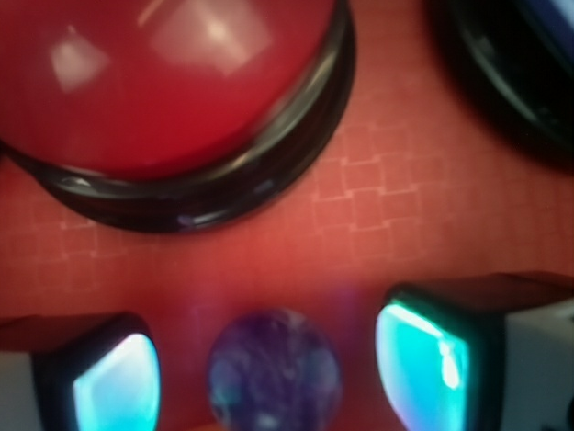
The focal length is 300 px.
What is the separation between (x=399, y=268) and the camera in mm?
73

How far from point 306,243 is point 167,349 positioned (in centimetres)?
4.1

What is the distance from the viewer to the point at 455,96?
0.079 m

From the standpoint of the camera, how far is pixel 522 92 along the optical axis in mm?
69

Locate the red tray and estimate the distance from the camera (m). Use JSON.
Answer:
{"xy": [405, 207], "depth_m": 0.075}

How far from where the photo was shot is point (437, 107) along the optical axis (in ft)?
0.258

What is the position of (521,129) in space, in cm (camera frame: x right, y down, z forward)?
(6.0, -2.2, 7.6)

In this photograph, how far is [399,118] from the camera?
77mm

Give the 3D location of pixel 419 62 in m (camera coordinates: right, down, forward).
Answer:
(0.035, -0.041, 0.080)

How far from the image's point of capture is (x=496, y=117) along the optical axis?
0.080 m

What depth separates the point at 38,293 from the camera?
67mm

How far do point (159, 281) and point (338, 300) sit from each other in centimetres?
4.2

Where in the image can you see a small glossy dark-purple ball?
(274, 370)

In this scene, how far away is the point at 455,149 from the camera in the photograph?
0.078 metres

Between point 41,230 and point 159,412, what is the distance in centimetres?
5.3
